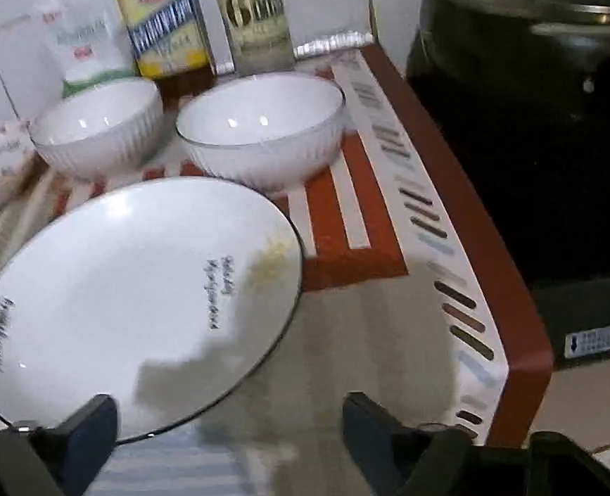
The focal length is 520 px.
how far away is pixel (386, 194) from the camera in this shot
(in mm) No need to be exact. -> 361 mm.
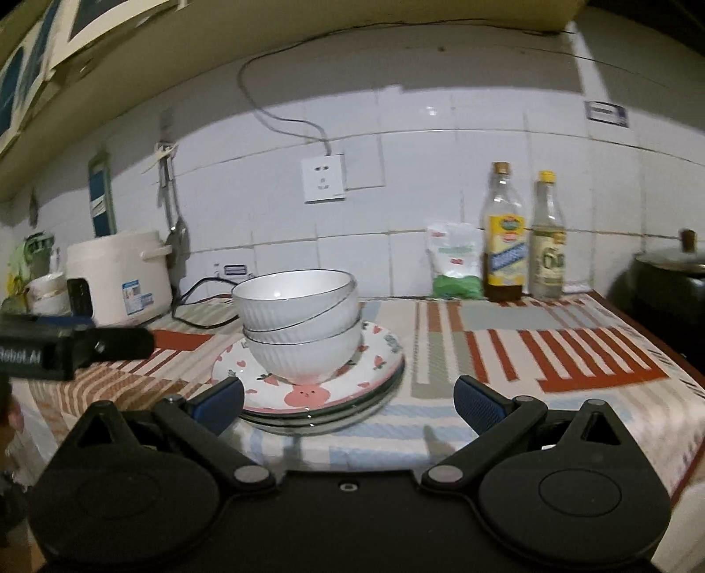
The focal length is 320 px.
how far away is pixel (286, 324) from the camera in this shot
(in mm) No need to be exact. -> 273 mm.
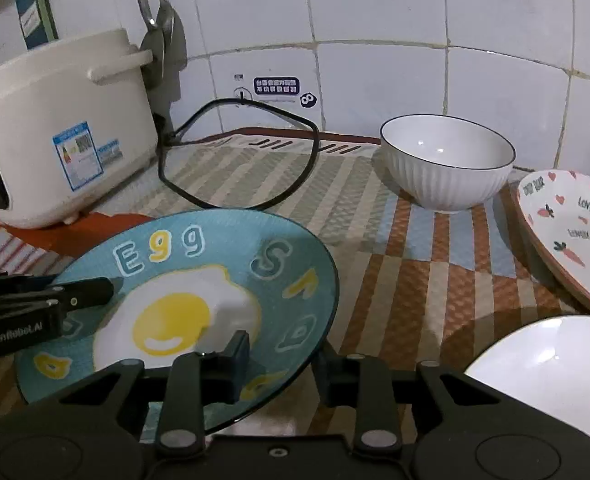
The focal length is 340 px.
how far away is pixel (483, 387) from the camera in this shot
(in mm) No need to be exact. -> 70 mm.
